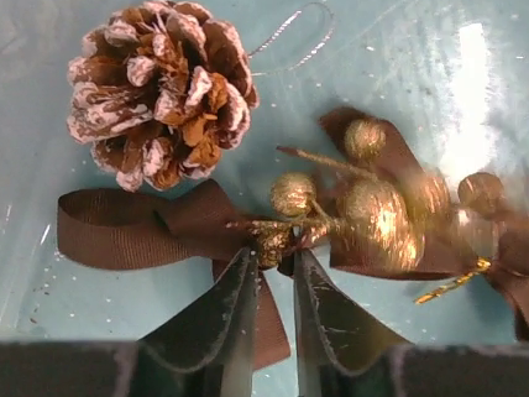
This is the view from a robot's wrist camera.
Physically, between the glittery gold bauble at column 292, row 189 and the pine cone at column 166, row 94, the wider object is the pine cone.
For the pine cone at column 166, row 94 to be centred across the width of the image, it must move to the right.
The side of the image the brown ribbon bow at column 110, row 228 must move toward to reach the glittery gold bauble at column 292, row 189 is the right.
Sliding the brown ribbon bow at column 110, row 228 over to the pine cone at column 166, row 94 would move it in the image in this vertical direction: up.
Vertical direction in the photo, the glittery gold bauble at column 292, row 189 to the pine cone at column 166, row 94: up.
